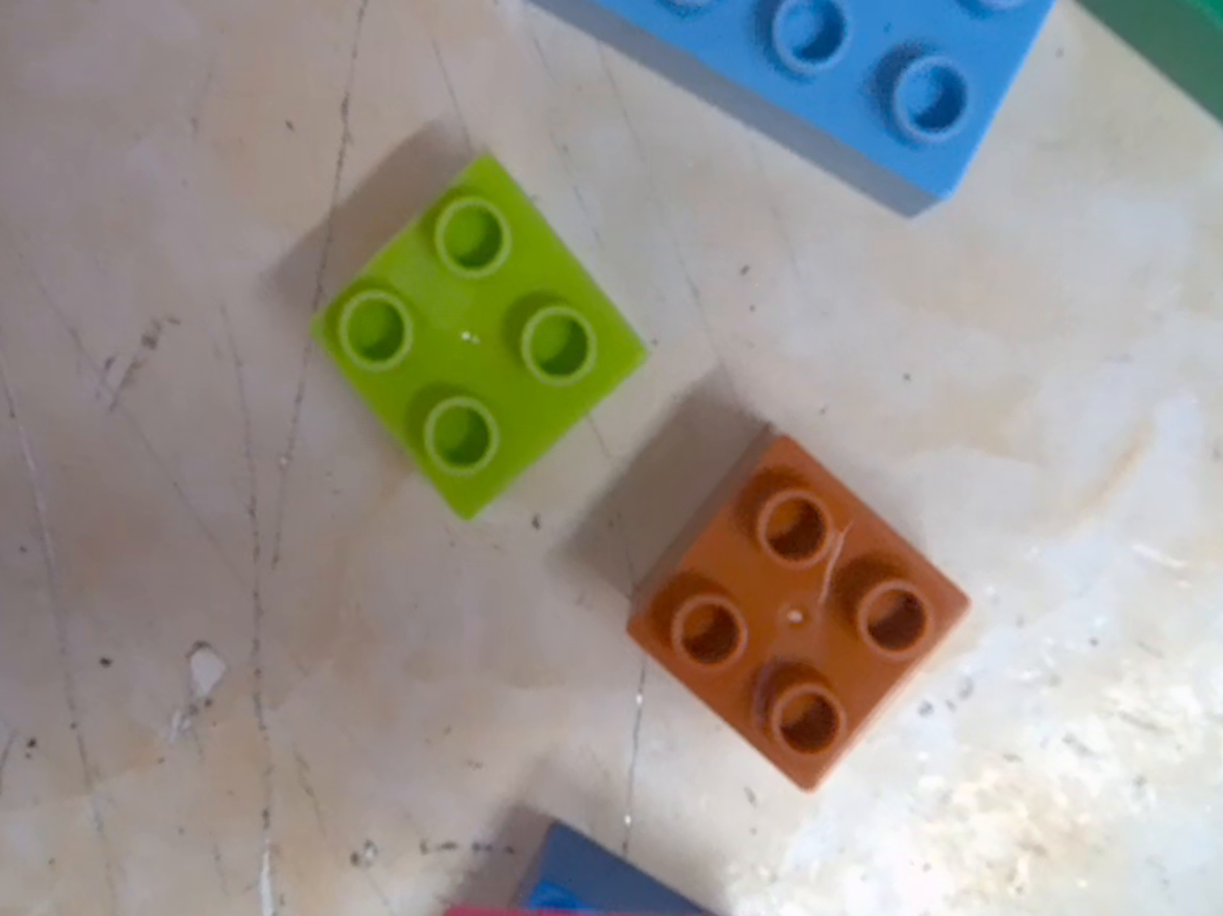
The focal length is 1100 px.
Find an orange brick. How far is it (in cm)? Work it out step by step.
Pixel: (801, 604)
Edges: (697, 526), (890, 696)
Apparent size = √((890 - 697)² + (696 - 526)²) = 257 px
Actual size ≈ 3.1 cm
Distance = focal length · actual size / apparent size = 1100 · 3.1 / 257 = 13.3 cm
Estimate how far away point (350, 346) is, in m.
0.135
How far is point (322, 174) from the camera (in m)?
0.157
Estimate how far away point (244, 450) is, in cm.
16.2
